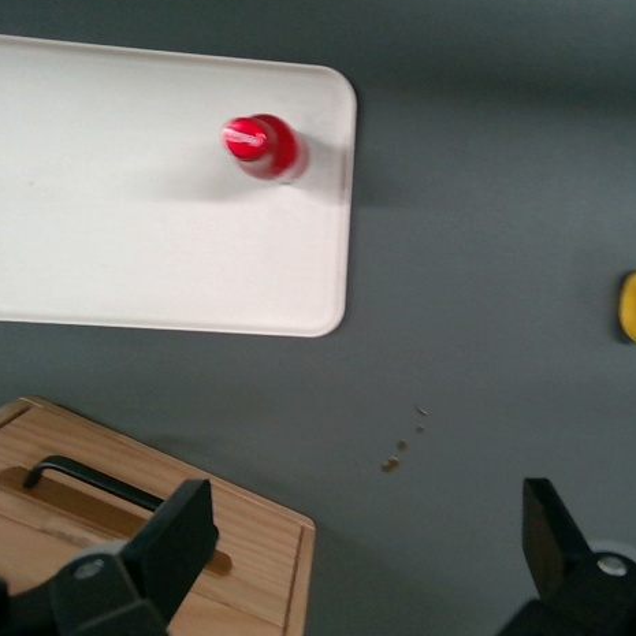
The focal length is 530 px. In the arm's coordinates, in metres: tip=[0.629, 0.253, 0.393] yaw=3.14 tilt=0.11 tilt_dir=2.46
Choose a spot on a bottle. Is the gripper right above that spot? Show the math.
Bottle: at (263, 148)
Spot straight below the gripper: (353, 283)
Offset right in the image ≈ -0.056 m
Offset up in the image ≈ 0.120 m
Image right, in the arm's axes = (cos(yaw), sin(yaw)) = (cos(3.14), sin(3.14)) = (-1.000, 0.002)
Image up, in the arm's axes = (-sin(yaw), cos(yaw)) = (-0.002, -1.000)
Move = offset right · image right + offset up · image up = -0.056 · (-1.000, 0.002) + 0.120 · (-0.002, -1.000) = (0.056, -0.120) m
Target = tip + move = (0.629, 0.253) + (0.056, -0.120) = (0.685, 0.133) m
Length of the move = √(0.056² + (-0.120)²) = 0.132 m
Lined up (within 0.02 m)? 0.132 ≥ 0.02, so no
